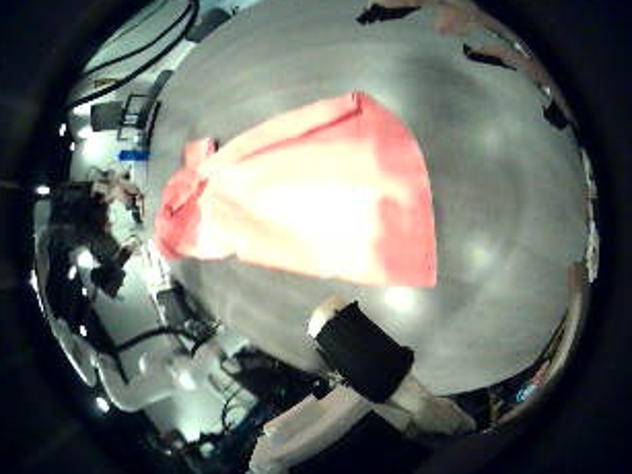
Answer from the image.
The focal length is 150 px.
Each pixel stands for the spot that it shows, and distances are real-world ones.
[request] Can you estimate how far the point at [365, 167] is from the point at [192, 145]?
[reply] My estimate is 429 mm.
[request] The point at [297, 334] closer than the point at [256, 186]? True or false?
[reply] False.
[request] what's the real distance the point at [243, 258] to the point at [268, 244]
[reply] Approximately 61 mm.
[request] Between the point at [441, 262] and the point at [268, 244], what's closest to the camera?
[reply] The point at [441, 262] sits closer.
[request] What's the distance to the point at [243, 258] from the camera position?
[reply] It's 250 mm away.
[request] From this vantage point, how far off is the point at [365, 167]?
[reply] Roughly 162 mm.
